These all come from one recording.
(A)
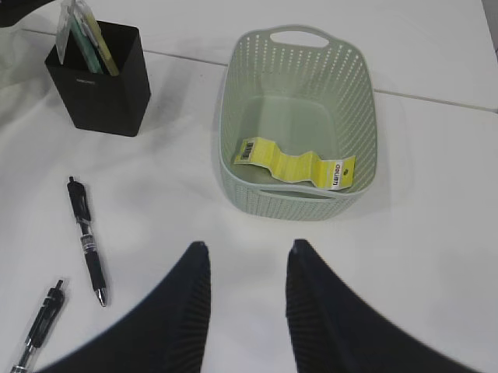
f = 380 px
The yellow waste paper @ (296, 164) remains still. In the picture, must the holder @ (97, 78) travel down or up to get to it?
down
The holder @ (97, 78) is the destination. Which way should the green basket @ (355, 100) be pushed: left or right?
left
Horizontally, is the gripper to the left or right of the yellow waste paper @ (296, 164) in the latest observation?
left
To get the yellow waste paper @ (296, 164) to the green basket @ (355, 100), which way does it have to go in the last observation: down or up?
up
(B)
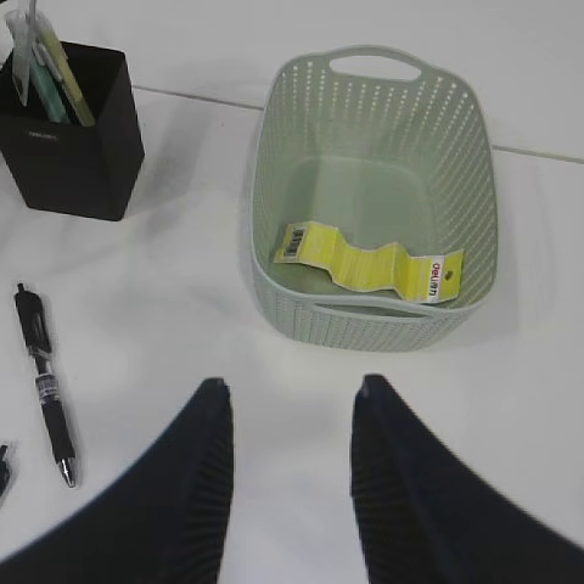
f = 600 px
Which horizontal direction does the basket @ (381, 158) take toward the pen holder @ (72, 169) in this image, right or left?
left
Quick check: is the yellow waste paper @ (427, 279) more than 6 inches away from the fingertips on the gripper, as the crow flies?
Yes
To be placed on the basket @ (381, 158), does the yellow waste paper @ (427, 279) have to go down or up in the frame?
up
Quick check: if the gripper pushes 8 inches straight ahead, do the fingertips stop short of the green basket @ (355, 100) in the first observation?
Yes
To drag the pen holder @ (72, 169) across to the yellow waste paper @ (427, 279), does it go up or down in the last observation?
down
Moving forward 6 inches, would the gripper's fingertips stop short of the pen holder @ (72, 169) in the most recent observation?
Yes
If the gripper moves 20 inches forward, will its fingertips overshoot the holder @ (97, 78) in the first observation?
Yes
